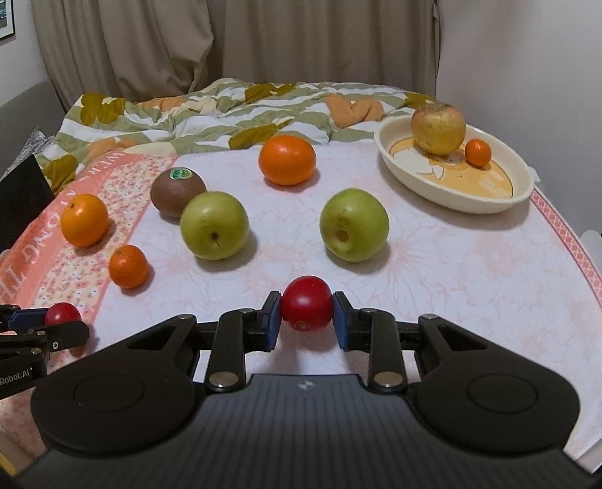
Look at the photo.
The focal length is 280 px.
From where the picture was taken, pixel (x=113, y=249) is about 23.1 cm away.
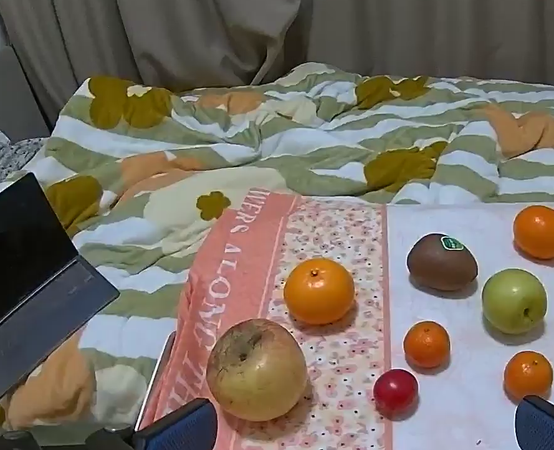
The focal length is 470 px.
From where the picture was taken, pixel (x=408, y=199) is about 75.3 cm away.
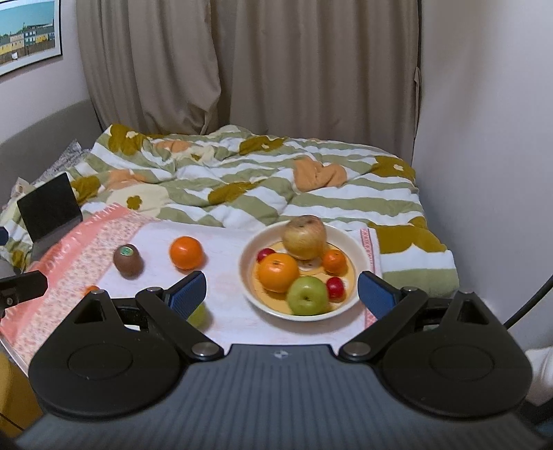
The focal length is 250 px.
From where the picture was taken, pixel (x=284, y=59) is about 123.0 cm away.
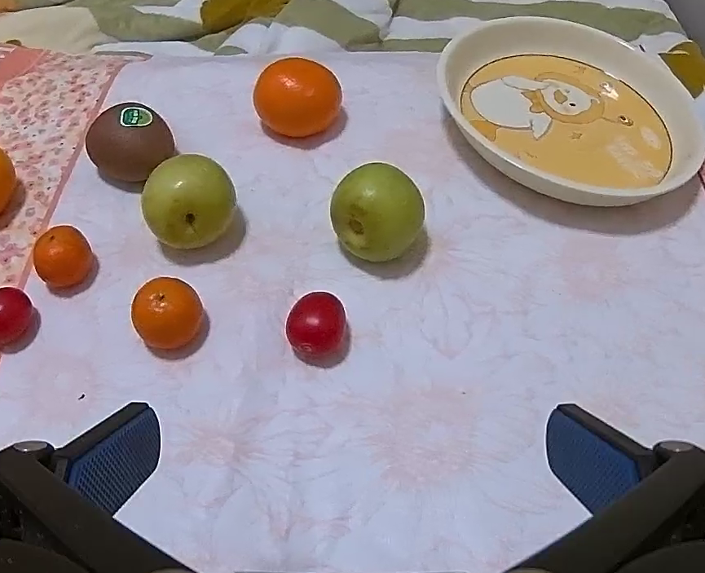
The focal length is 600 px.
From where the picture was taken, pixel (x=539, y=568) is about 6.2 cm away.
